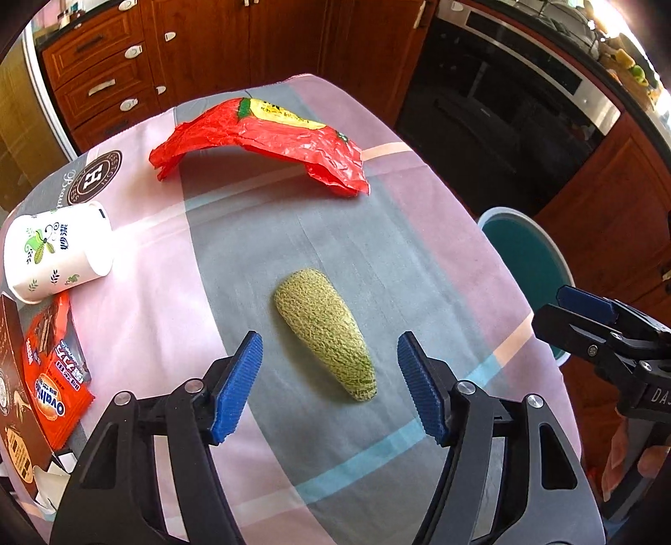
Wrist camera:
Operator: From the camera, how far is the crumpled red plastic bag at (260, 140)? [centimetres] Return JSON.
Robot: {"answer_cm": 14.8}
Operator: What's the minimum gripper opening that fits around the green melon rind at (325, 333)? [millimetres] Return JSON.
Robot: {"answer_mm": 28}
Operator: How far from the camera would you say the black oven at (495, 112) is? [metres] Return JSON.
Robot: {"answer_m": 0.489}
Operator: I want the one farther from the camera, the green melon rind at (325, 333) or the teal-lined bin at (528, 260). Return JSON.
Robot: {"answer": "teal-lined bin"}
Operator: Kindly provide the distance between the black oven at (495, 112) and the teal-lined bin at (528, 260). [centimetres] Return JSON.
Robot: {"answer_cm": 45.5}
